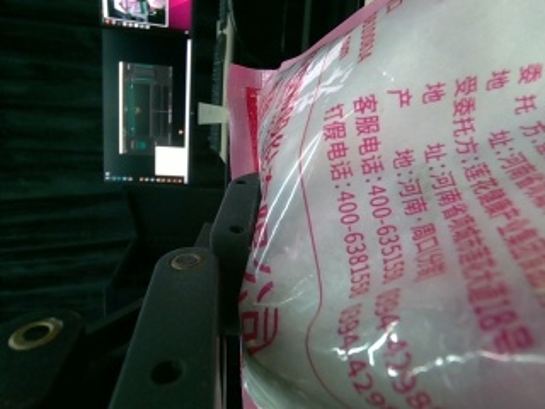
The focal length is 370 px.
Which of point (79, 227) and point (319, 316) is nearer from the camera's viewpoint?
point (319, 316)

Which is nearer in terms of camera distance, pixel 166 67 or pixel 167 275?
pixel 167 275

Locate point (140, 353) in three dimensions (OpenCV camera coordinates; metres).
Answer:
(-0.020, 0.023, 0.057)

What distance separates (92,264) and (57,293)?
1.004 feet

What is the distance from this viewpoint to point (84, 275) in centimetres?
253.7

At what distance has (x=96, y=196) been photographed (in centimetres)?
243.2

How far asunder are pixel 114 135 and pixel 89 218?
2.243 feet

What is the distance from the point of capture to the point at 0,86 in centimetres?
221.9

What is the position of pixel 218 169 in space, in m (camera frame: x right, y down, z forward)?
(-0.307, -0.203, 2.169)

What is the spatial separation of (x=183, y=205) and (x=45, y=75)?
1092 mm

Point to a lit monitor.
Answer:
(143, 109)

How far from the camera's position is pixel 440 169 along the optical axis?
3.52 inches

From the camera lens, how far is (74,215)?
244.1 cm

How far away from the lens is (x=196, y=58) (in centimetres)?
207.7

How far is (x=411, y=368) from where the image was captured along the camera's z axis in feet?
0.203

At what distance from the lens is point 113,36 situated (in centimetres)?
200.6

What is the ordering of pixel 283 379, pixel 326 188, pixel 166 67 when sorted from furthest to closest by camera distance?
pixel 166 67
pixel 326 188
pixel 283 379

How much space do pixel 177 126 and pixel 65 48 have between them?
0.832 metres
